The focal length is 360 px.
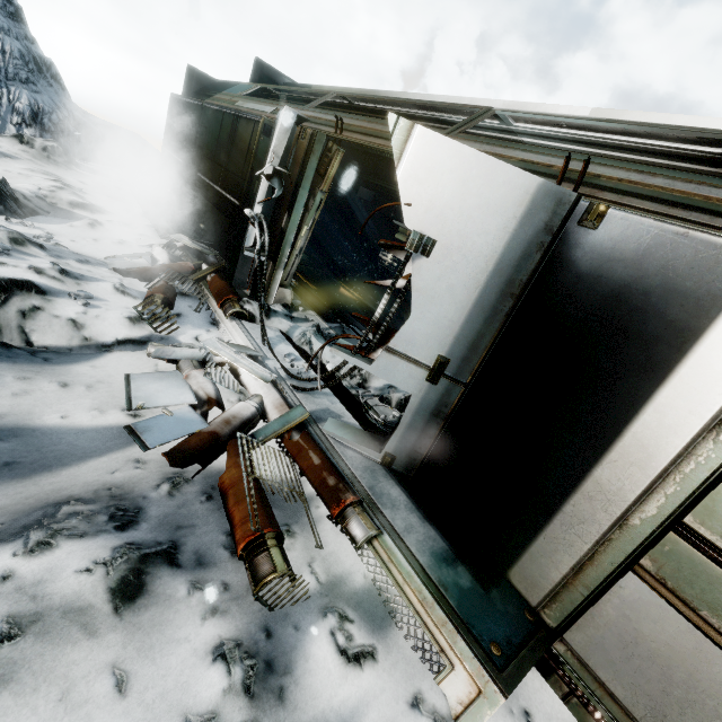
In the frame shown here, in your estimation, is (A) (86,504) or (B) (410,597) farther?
(B) (410,597)

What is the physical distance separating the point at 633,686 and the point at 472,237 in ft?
9.85

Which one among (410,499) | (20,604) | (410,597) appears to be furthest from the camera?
(410,499)

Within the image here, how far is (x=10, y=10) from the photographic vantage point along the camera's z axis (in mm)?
11367

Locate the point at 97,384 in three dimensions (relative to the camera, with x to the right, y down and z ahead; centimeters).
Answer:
(-258, 23, 353)

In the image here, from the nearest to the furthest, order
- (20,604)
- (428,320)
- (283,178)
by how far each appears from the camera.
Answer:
(20,604) < (428,320) < (283,178)

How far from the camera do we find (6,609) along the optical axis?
58.7 inches

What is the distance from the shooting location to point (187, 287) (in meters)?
5.52

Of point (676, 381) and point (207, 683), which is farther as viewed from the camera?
point (676, 381)

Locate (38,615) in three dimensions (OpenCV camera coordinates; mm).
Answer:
(-1375, 1086, 1541)

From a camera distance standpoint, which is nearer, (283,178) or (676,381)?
(676,381)

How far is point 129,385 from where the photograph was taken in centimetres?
337

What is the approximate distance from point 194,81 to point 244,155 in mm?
6892

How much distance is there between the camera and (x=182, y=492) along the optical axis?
260 cm

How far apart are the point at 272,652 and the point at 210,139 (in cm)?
929

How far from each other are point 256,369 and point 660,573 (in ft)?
12.0

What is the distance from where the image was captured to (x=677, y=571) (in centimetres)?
200

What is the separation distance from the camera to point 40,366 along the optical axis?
3434mm

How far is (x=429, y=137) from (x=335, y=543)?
3093 millimetres

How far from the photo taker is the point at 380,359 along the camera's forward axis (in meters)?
3.17

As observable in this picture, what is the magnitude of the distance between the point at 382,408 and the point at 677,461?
287 centimetres

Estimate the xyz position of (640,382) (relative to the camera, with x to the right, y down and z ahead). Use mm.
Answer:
(1761, 139, 2277)

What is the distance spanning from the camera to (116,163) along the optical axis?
1346cm
